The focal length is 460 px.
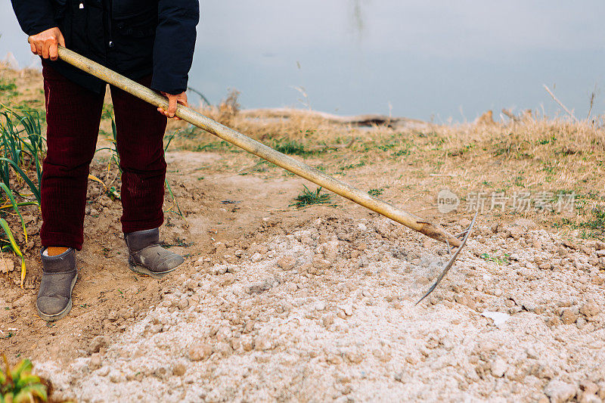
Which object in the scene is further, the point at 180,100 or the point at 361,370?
the point at 180,100

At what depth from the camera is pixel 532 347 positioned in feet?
6.16

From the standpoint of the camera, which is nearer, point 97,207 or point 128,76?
point 128,76

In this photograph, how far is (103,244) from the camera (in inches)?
121

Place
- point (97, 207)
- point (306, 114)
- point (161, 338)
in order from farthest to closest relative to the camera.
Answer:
1. point (306, 114)
2. point (97, 207)
3. point (161, 338)

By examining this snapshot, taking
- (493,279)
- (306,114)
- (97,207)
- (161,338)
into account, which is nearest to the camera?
(161,338)

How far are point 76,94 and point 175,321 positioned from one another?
3.84 feet

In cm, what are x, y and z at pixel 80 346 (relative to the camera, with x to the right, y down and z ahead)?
(-97, 63, 201)

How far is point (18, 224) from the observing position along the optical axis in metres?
2.90

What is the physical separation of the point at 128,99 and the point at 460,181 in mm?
2932

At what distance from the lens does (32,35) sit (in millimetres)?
2074

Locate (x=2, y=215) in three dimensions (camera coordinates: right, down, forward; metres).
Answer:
(-1.92, 0.09, 2.96)

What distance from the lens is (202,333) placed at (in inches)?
78.2

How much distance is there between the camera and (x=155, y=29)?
7.43ft

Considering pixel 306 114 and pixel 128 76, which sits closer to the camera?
pixel 128 76

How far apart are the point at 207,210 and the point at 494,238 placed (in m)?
2.18

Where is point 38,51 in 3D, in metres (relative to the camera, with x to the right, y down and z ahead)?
(-1.19, -0.68, 2.08)

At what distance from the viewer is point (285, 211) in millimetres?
3652

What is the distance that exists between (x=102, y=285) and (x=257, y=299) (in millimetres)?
1030

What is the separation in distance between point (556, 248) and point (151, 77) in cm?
245

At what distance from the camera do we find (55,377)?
1.82m

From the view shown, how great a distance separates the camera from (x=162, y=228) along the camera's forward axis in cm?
335

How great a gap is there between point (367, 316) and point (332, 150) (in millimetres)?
4199
